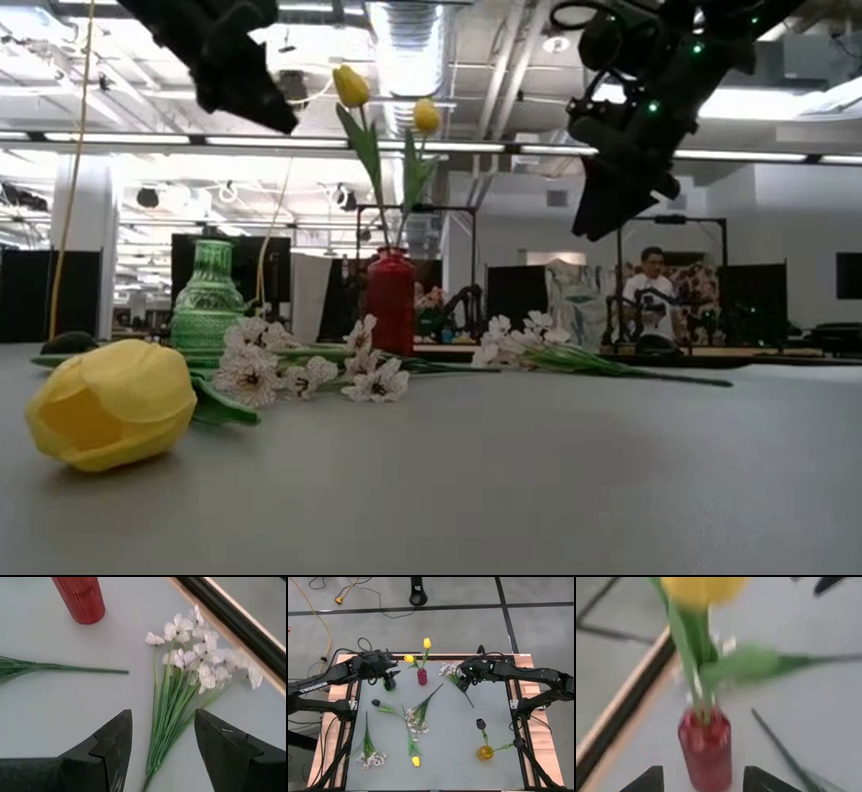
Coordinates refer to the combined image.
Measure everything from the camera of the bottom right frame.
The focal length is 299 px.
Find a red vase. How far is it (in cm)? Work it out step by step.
Location: (707, 749)
Opposite edges: (683, 752), (731, 751)
Size in the image = √((731 − 683)² + (752 − 751)²) = 48 px
Physical size ≈ 4.7 cm
Depth = focal length × physical size / size in the image = 299 × 4.7 / 48 = 29.3 cm
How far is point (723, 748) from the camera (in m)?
0.277
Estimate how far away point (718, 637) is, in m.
0.518
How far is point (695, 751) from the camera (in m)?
0.274
